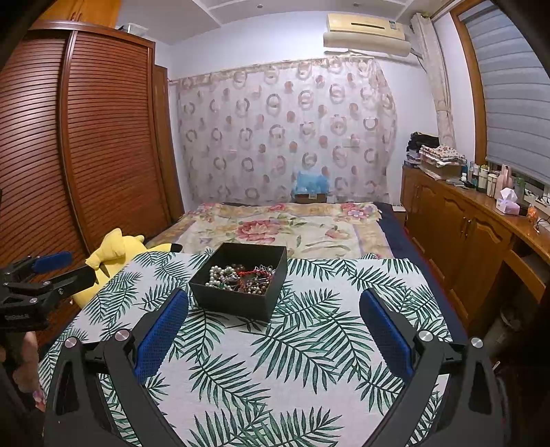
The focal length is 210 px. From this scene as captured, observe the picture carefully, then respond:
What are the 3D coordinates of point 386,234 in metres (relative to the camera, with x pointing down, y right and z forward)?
(0.012, 0.632, 1.074)

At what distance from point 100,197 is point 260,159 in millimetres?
1607

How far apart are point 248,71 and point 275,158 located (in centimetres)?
100.8

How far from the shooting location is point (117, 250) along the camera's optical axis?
2.117 feet

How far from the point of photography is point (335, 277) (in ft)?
1.223

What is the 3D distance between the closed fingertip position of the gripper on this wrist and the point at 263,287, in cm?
22.2

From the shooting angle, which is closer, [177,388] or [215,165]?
[177,388]

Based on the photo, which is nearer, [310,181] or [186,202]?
[310,181]

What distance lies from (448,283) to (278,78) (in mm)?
2321

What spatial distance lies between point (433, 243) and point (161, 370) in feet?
5.941

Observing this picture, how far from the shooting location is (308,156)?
2.039 metres

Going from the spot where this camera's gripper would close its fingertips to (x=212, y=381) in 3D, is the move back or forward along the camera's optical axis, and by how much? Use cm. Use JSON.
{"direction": "forward", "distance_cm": 8.0}

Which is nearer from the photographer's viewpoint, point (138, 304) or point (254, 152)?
point (138, 304)

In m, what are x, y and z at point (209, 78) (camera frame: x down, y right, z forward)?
(-1.669, -0.698, 1.781)

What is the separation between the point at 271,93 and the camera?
180.0cm

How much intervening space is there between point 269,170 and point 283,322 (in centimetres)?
200.9

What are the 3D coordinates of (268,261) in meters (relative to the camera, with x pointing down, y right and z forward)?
(0.054, -0.010, 0.394)

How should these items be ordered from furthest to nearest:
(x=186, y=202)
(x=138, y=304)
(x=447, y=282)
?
(x=186, y=202) → (x=447, y=282) → (x=138, y=304)

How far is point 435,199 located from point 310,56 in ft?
5.807

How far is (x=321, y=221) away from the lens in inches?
50.88

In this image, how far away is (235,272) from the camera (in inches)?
14.26

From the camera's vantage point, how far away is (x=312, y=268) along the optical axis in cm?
40.4

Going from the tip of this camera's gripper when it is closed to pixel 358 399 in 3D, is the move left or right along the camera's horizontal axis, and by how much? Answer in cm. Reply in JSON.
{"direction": "right", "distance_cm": 9.5}

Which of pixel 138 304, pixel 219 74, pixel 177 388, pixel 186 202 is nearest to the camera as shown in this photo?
pixel 177 388

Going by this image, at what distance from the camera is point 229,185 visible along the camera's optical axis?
7.479ft

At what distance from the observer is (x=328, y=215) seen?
4.476 feet

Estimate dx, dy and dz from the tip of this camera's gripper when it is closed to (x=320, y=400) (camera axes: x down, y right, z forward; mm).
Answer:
(153, 52, 50)
